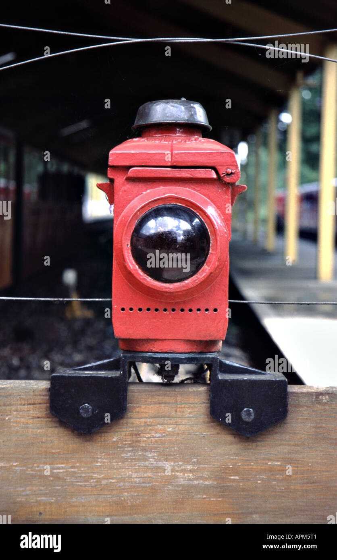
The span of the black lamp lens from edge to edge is 87 mm.
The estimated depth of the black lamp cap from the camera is 1020 mm.
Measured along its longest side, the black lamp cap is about 82 mm.
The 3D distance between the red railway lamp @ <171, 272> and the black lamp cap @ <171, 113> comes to 198 mm.
